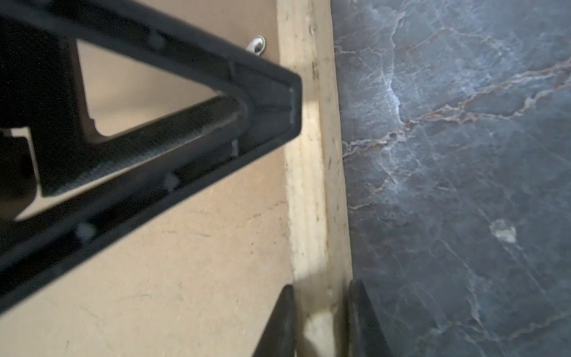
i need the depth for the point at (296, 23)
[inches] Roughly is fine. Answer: Approximately 4 inches.
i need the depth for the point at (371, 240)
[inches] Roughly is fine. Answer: Approximately 4 inches.
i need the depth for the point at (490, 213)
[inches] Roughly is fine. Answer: Approximately 3 inches.
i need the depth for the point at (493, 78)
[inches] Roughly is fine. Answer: Approximately 3 inches.
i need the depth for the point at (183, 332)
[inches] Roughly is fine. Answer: Approximately 5 inches.
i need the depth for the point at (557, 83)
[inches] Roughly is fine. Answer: Approximately 3 inches.
